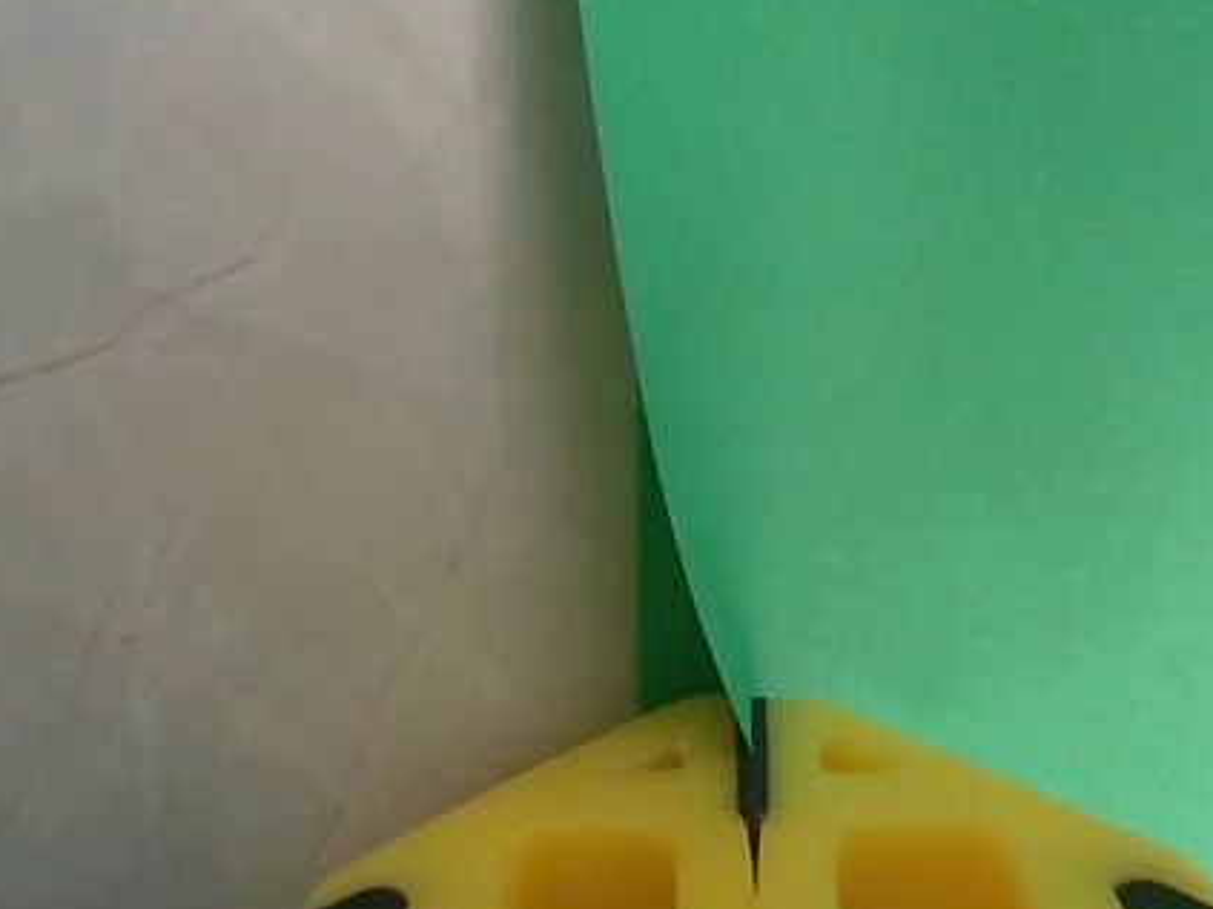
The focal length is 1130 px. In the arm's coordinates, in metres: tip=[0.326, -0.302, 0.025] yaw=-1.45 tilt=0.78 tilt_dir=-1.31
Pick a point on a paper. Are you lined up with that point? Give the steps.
Paper: pixel (1050, 162)
Spot straight below the gripper: (708, 729)
Gap right in the image ≈ 0.031 m
Gap up in the image ≈ 0.047 m
Image right, in the arm's axes = (cos(yaw), sin(yaw)) = (cos(-1.45), sin(-1.45)) = (0.121, -0.993)
Image up, in the arm's axes = (-sin(yaw), cos(yaw)) = (0.993, 0.121)
Move = gap right × image right + gap up × image up = 0.031 × (0.121, -0.993) + 0.047 × (0.993, 0.121) = (0.050, -0.025) m
New position = tip + move = (0.326, -0.302) + (0.050, -0.025) = (0.376, -0.327) m
Length of the move = √(0.050² + (-0.025)²) = 0.056 m
Lined up (within 0.02 m)? 0.056 ≥ 0.02, so no
